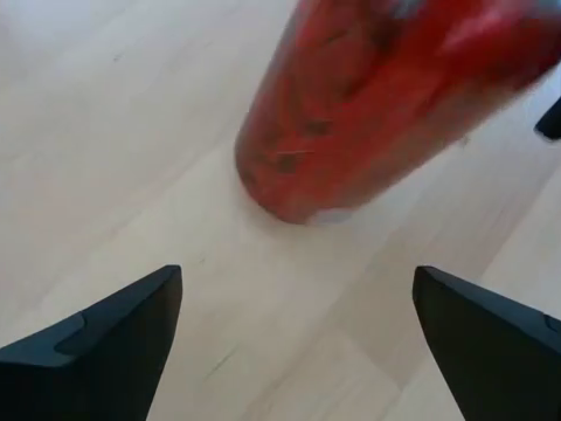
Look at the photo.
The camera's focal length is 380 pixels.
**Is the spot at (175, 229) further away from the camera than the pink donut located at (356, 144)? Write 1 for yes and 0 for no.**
No pink donut in view, so I can't say.

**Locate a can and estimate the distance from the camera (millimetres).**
(375, 105), 98 mm

